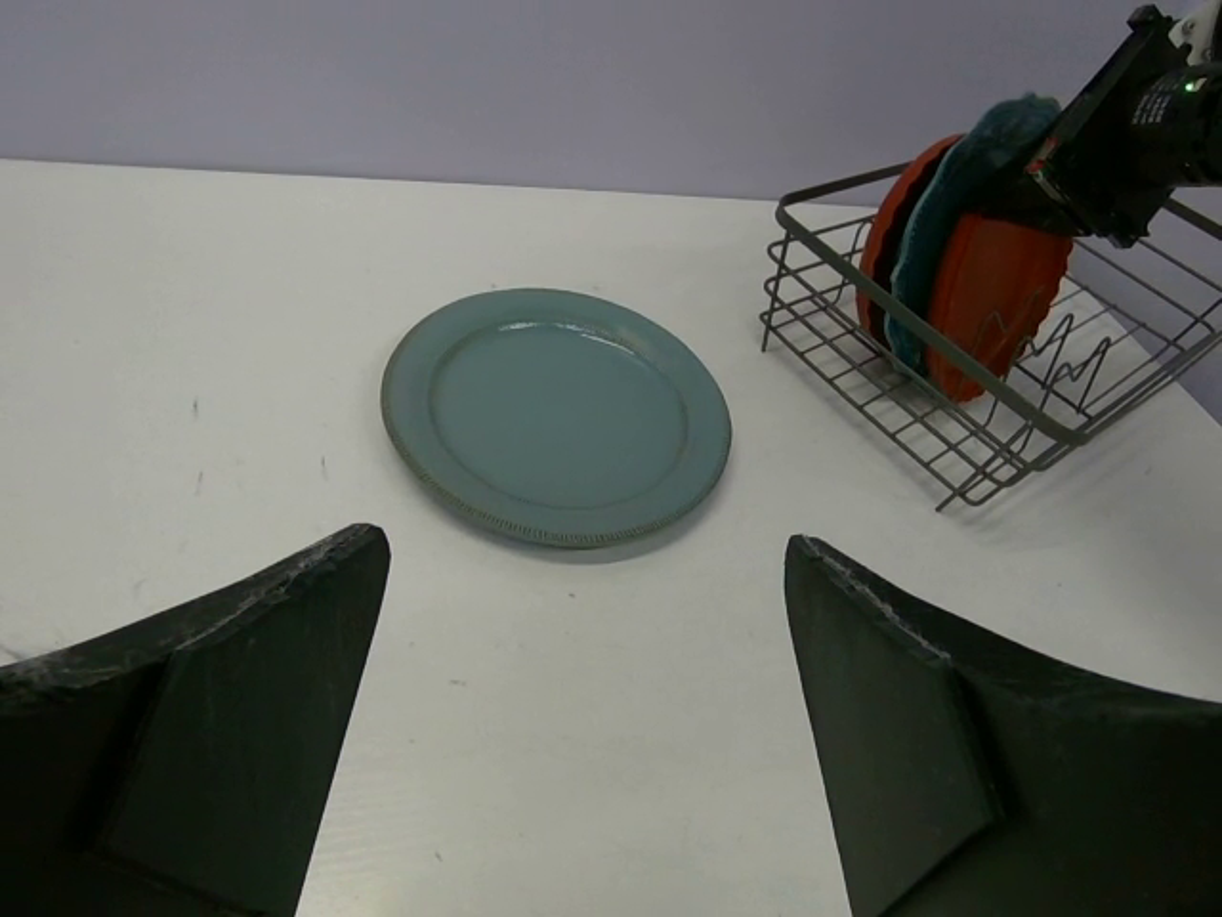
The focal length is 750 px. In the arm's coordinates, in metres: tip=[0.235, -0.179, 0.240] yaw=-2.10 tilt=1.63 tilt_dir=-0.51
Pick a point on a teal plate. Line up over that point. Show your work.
Teal plate: at (548, 411)
Going straight down, the gripper lands at: (470, 866)
Offset right in the image ≈ 0.013 m
Offset up in the image ≈ 0.261 m
Image right, in the arm's axes = (cos(yaw), sin(yaw)) = (cos(-2.10), sin(-2.10)) = (-0.505, -0.863)
Image up, in the arm's axes = (-sin(yaw), cos(yaw)) = (0.863, -0.505)
Move = offset right × image right + offset up × image up = 0.013 × (-0.505, -0.863) + 0.261 × (0.863, -0.505) = (0.219, -0.143) m
Target = tip + move = (0.235, -0.179) + (0.219, -0.143) = (0.454, -0.322) m
Length of the move = √(0.219² + (-0.143)²) = 0.262 m
Lined up before moving (within 0.02 m)? 0.262 ≥ 0.02, so no
